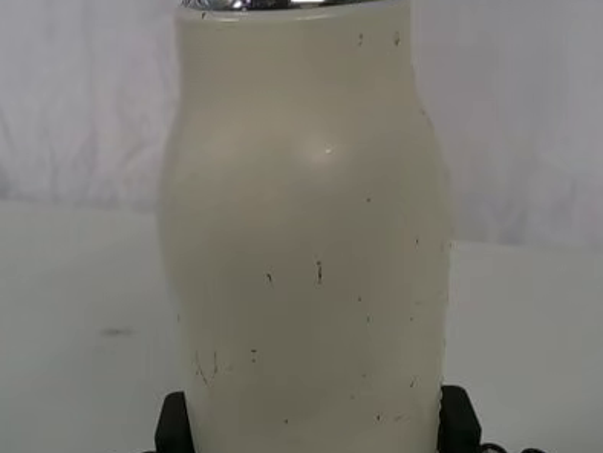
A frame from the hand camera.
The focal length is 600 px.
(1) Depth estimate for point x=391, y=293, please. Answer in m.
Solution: 0.13 m
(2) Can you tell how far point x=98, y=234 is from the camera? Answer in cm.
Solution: 50 cm
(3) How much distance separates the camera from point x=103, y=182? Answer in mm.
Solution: 602 mm
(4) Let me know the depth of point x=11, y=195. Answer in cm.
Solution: 64 cm
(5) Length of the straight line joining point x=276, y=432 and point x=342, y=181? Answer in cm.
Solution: 6 cm
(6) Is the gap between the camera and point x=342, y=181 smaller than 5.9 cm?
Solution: nope
